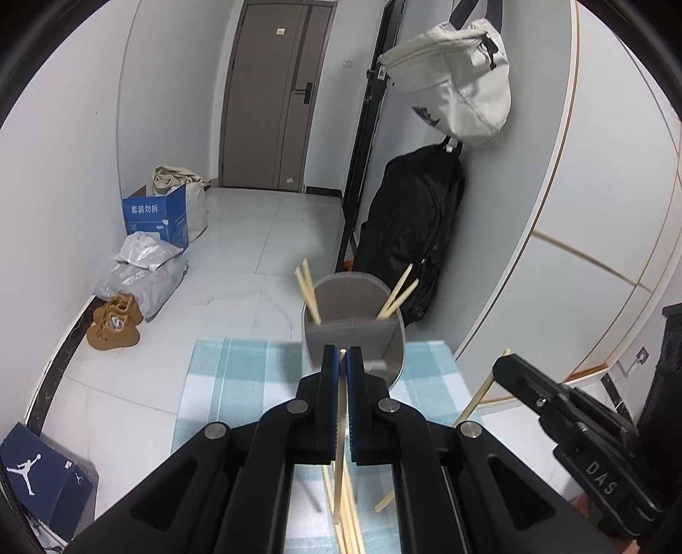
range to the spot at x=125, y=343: 28.6 inches
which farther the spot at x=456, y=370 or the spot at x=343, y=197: The spot at x=343, y=197
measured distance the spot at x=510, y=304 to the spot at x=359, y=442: 18.9 inches
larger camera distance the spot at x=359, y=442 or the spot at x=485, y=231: The spot at x=485, y=231
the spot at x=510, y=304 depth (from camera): 16.8 inches
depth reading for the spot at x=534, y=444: 27.2 inches
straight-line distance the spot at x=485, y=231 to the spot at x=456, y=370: 10.3 inches
